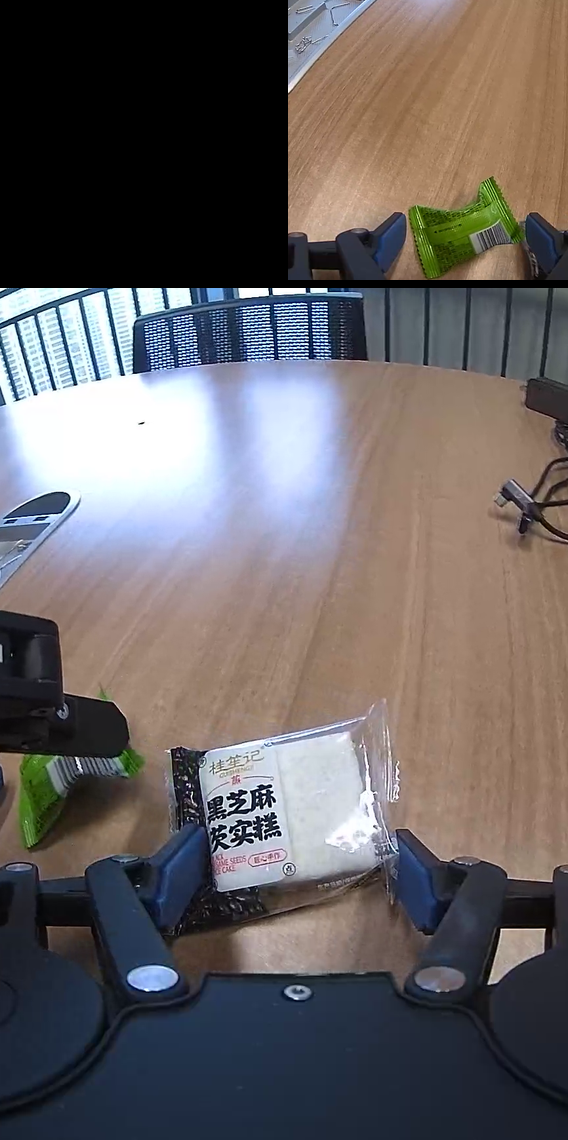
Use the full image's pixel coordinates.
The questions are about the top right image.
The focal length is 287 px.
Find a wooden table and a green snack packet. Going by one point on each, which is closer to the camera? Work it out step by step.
Wooden table: pixel (470, 66), depth ≈ 25.4 cm
Green snack packet: pixel (462, 231), depth ≈ 15.7 cm
Comparison: 15.7 < 25.4
Closer: green snack packet
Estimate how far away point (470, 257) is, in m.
0.16
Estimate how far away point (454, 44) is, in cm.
26.0
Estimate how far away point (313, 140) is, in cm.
17.1
